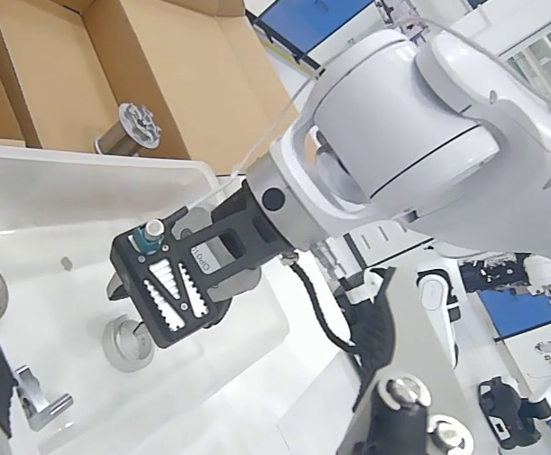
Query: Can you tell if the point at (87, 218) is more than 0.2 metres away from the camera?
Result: yes
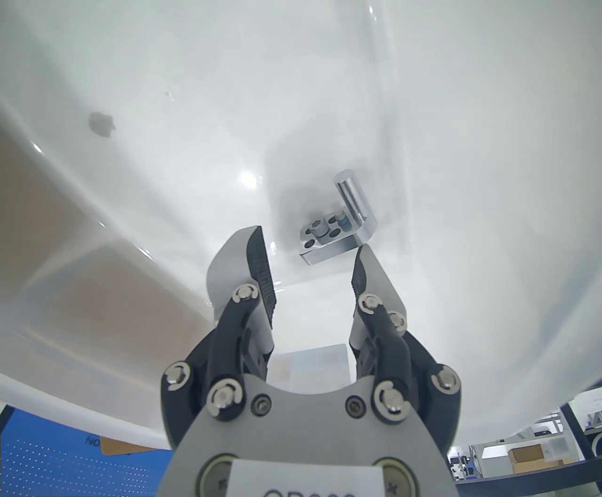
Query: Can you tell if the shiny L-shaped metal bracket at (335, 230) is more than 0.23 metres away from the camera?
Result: no
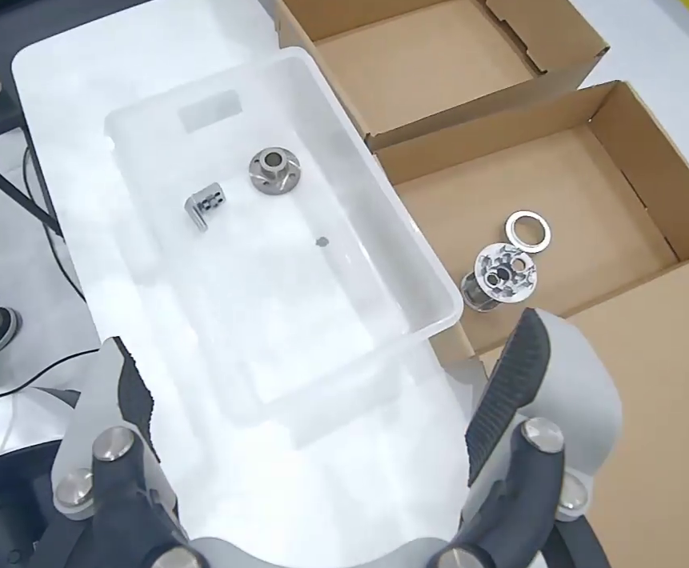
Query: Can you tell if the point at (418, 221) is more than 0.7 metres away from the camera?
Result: no
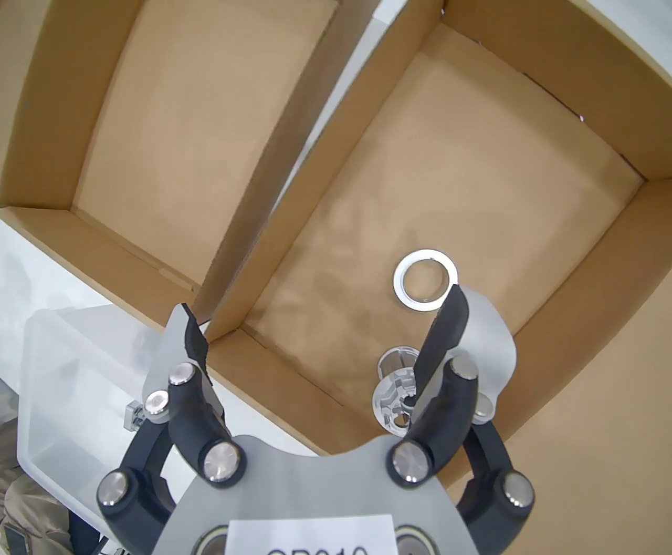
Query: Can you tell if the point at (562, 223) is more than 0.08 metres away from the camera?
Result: yes
